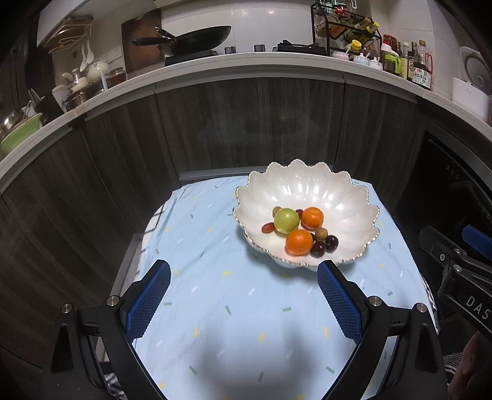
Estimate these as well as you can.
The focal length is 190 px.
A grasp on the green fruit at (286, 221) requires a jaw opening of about 2 inches.
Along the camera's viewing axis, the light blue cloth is 10 inches out.
